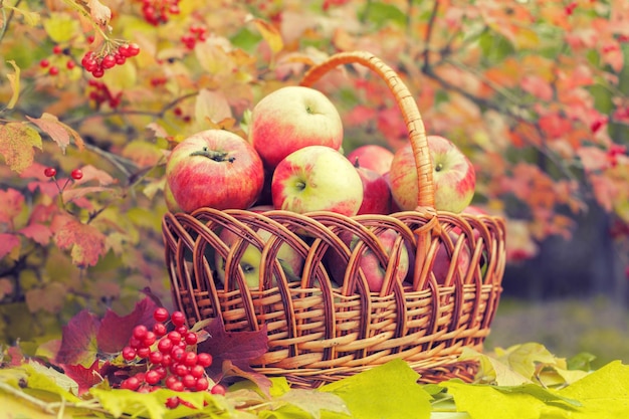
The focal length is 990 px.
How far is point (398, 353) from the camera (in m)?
0.837
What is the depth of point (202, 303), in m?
0.841
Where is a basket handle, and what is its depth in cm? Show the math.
Location: (403, 106)
Edge pixels: (345, 53), (433, 208)
Apparent size = √((433 - 345)² + (208 - 53)²) = 178 px
Actual size ≈ 15.3 cm
Depth = focal length · actual size / apparent size = 990 · 15.3 / 178 = 85.1 cm
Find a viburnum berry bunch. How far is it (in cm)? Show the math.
Location: (168, 358)
Edge pixels: (134, 330), (224, 393)
Apparent size = √((224 - 134)² + (393 - 330)²) = 110 px
Actual size ≈ 8.6 cm
Depth = focal length · actual size / apparent size = 990 · 8.6 / 110 = 77.4 cm
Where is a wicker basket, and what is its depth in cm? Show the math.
Location: (347, 308)
Edge pixels: (169, 272), (500, 275)
Apparent size = √((500 - 169)² + (275 - 272)²) = 331 px
Actual size ≈ 27.5 cm
Depth = focal length · actual size / apparent size = 990 · 27.5 / 331 = 82.3 cm
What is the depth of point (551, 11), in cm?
127.9
